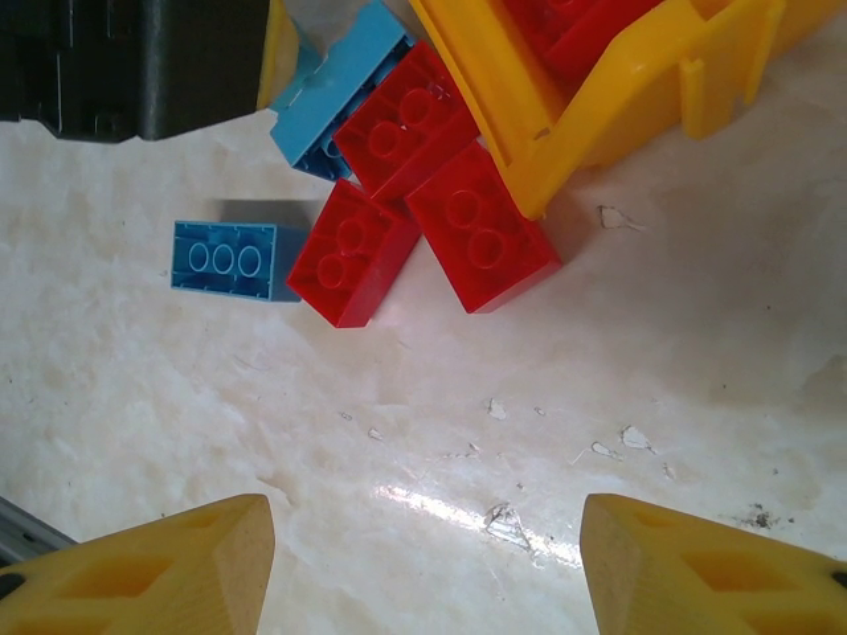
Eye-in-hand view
In standard image coordinates, where y grows downward, which of the red lego at pixel [413, 125] or the blue brick at pixel [228, 258] has the larger y value?
The blue brick

If the image were rotated 90 degrees counterclockwise, would the blue brick at pixel [228, 258] be above or below the red lego at pixel [413, 125]?
Below

Someone behind the camera is looking at the red lego at pixel [413, 125]. Which way should they turn their head to see the blue brick at pixel [228, 258], right or left?
Left

